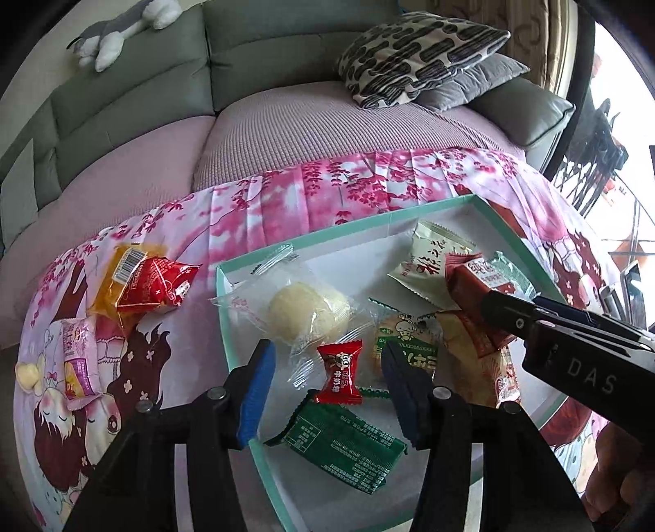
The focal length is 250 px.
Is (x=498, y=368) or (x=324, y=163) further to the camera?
(x=324, y=163)

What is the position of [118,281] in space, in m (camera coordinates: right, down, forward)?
(-0.211, 0.000, 0.192)

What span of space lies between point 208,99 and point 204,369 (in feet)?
2.935

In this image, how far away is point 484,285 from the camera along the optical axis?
146 millimetres

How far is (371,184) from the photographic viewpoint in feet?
0.973

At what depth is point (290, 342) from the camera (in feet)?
0.515

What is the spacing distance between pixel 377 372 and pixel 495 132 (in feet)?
2.130

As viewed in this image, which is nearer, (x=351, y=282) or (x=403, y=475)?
(x=403, y=475)

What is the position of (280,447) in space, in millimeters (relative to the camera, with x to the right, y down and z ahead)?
(-32, 117, 148)

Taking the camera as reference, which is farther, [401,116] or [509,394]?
[401,116]

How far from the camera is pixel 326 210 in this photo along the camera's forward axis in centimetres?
27.4

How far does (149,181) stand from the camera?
1.275 feet

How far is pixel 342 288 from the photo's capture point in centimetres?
21.8

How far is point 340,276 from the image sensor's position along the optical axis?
22.4 centimetres

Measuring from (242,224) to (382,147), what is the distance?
259mm

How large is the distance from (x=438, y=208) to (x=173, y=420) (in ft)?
0.918

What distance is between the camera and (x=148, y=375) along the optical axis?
18.0 cm
